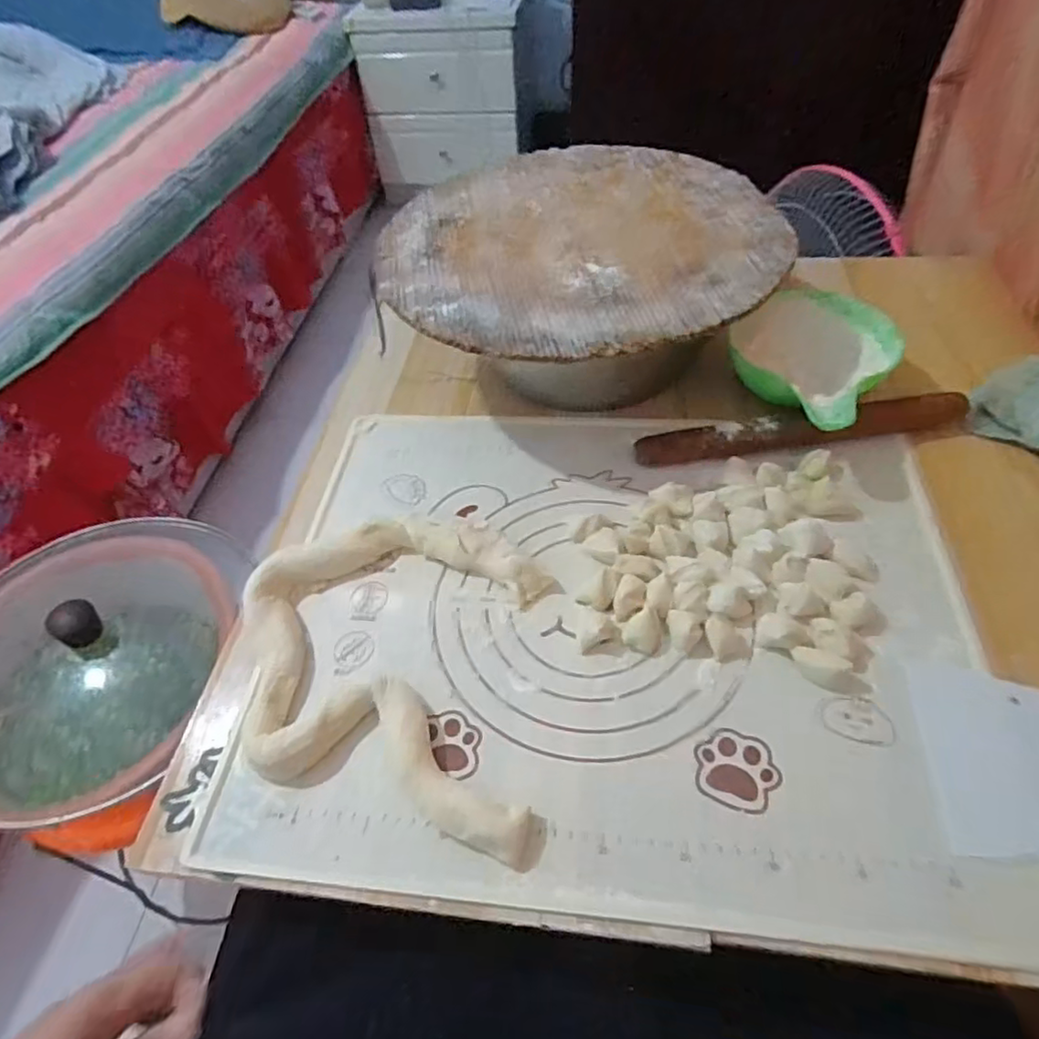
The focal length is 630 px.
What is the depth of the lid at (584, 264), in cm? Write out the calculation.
Edge pixels: (373, 280), (790, 224)
Real size ≈ 37.9 cm
Size in the image = sqrt((790 - 373)^2 + (280 - 224)^2) = 421 px
Depth = focal length * real size / size in the image = 630 * 37.9 / 421 = 56.7 cm
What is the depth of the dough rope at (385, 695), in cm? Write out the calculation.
Edge pixels: (464, 524), (464, 845)
Real size ≈ 22.6 cm
Size in the image = 845 - 524 = 321 px
Depth = focal length * real size / size in the image = 630 * 22.6 / 321 = 44.4 cm
